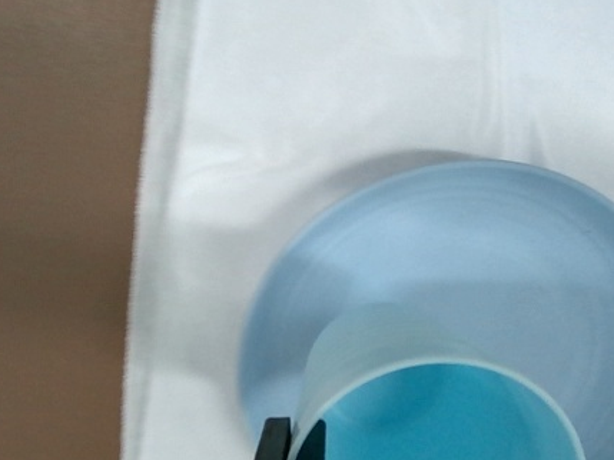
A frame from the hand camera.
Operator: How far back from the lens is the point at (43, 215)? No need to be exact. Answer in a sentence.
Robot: The point at (43, 215) sits about 250 mm away.
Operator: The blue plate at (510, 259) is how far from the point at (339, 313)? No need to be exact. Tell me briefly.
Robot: 80 mm
